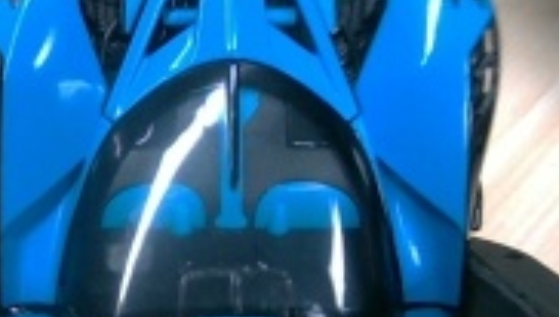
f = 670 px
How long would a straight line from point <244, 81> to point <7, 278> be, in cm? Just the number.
3.7
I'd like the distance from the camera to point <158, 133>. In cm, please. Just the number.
7.7
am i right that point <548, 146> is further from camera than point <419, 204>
yes
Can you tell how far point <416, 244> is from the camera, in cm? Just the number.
8.3
